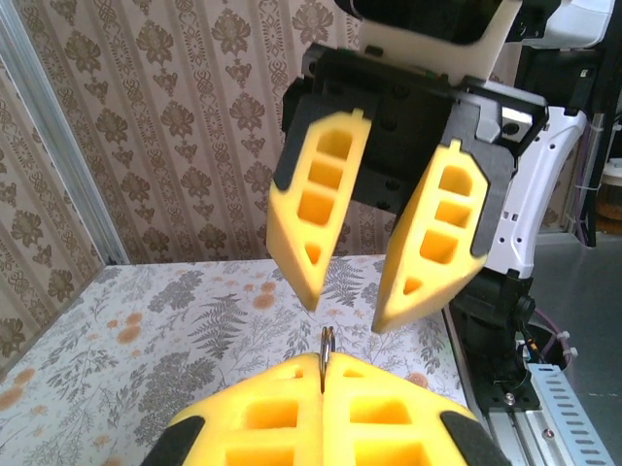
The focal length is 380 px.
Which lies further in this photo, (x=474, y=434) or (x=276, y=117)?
(x=276, y=117)

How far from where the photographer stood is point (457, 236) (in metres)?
0.119

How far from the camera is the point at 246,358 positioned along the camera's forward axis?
57.9 cm

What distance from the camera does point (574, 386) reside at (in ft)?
1.561

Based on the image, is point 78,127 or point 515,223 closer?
point 515,223

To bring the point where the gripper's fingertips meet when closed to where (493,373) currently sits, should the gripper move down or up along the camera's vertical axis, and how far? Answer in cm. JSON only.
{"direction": "down", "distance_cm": 14.8}

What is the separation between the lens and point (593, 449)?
1.346ft

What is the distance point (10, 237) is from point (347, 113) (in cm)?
77.5

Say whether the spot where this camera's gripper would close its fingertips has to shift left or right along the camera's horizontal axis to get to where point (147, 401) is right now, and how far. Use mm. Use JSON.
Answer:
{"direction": "left", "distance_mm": 239}

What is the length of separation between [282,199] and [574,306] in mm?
643

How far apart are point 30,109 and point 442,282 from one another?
87.4 centimetres

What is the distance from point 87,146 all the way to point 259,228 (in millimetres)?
394

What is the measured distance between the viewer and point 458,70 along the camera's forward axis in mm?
144

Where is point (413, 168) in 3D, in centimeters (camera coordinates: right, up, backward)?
(4.2, 2.8, -16.1)

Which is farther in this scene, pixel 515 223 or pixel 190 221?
pixel 190 221

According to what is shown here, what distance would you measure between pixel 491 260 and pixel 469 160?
36.2cm

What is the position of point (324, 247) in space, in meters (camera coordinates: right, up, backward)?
(0.003, -0.004, -0.117)

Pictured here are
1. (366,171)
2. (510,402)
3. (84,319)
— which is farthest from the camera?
(84,319)

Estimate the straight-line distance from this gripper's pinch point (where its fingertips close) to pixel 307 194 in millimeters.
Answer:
55

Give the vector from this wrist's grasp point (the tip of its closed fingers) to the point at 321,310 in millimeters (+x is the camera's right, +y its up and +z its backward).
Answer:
(10, -97, -558)

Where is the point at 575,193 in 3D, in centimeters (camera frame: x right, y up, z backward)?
(49.7, 7.6, -71.3)

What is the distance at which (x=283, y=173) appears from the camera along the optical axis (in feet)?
0.405

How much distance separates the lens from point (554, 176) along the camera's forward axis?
41.7 cm

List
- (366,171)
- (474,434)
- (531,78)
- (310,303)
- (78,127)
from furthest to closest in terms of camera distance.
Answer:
(78,127)
(531,78)
(366,171)
(310,303)
(474,434)

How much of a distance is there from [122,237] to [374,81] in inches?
35.56

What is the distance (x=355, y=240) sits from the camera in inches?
32.82

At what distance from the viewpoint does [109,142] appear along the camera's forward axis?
772 millimetres
